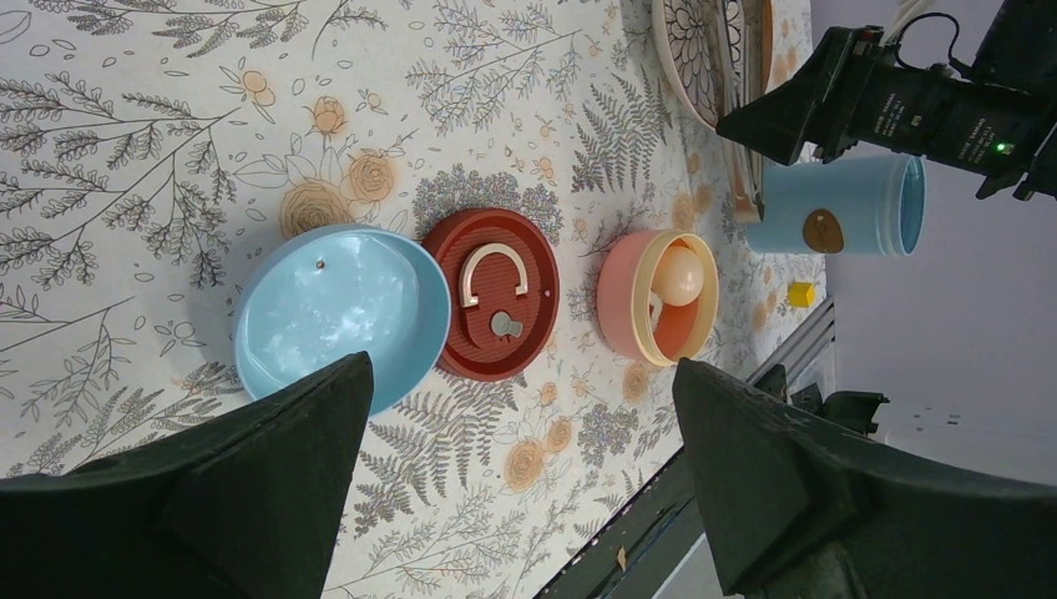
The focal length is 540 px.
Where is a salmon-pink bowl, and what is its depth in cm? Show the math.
Pixel: (651, 340)
Opposite edges: (657, 230), (657, 365)
Span in pixels = 365 - 230 = 135 px
Physical span ~ 11.0 cm
Depth = focal length * physical span / span in pixels = 540 * 11.0 / 135 = 44.0 cm
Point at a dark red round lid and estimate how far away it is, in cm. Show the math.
Pixel: (486, 243)
Opposite edges: (484, 209), (505, 377)
Span in pixels = sqrt((505 - 484)**2 + (377 - 209)**2) = 169 px
Physical span ~ 11.3 cm
Depth = focal length * physical span / span in pixels = 540 * 11.3 / 169 = 36.1 cm
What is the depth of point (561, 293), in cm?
42.4
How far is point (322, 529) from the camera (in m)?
0.116
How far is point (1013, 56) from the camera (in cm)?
33.9
